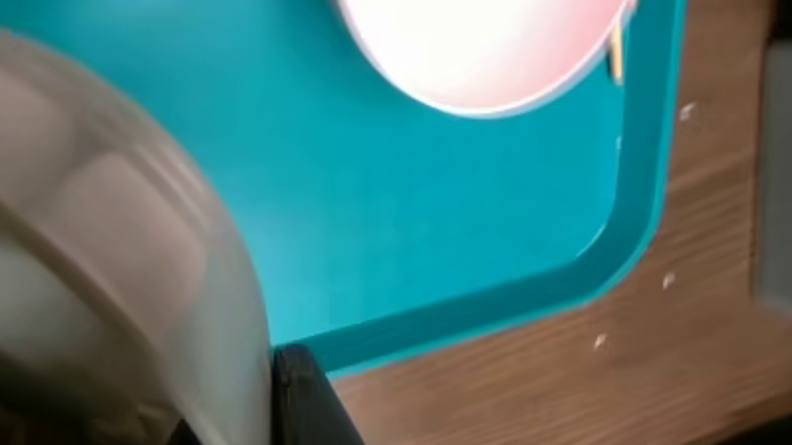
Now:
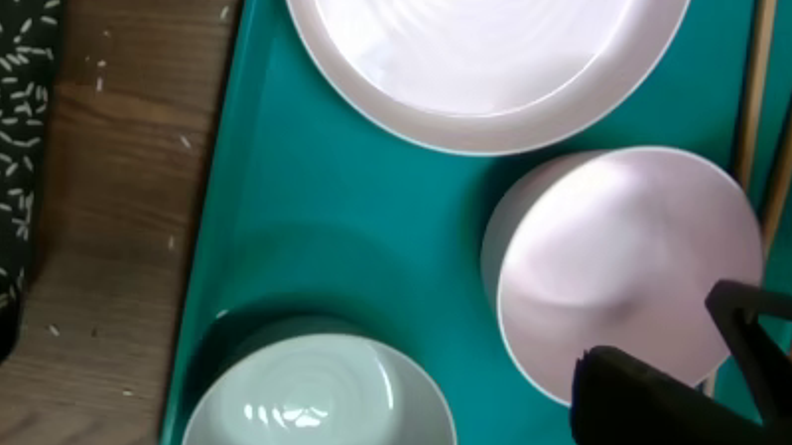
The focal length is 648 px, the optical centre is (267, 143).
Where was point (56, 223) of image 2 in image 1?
out of view
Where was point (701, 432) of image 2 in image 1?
on the gripper
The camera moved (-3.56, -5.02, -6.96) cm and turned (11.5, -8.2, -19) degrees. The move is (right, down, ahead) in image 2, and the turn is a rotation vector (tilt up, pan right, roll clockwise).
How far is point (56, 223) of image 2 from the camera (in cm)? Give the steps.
Match in image 1: out of view, so can't triangulate
Depth ≈ 29.9 cm
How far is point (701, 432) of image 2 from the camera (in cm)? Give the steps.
Match in image 1: it moves with the camera, so can't triangulate
Depth ≈ 6.9 cm
